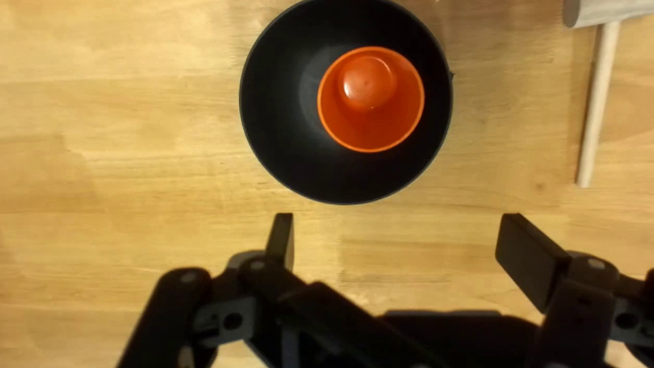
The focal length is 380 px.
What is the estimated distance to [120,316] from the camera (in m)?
0.548

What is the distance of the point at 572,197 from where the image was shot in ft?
1.324

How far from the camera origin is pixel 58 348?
1.935 ft

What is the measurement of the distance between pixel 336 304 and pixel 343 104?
0.977ft

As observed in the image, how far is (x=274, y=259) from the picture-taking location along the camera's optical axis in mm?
120

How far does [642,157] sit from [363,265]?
0.307 m

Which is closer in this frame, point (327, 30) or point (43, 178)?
point (327, 30)

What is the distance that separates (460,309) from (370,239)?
15.1cm

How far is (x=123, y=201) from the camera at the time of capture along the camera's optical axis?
18.30 inches

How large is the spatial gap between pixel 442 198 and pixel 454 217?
0.028 metres

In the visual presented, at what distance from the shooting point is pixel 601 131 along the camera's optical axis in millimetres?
371

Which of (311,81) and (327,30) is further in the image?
(311,81)

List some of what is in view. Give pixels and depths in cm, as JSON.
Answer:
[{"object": "light wooden mallet", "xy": [599, 102], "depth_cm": 35.0}, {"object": "bowl", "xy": [281, 117], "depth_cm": 36.8}, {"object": "cup", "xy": [371, 125], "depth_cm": 35.3}]

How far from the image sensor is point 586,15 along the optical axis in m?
0.311

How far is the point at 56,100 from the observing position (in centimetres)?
41.8

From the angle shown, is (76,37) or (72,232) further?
(72,232)

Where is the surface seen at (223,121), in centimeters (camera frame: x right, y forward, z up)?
(-11.0, 40.7, 6.6)

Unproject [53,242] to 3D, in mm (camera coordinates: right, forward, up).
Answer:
(-360, 504, -78)
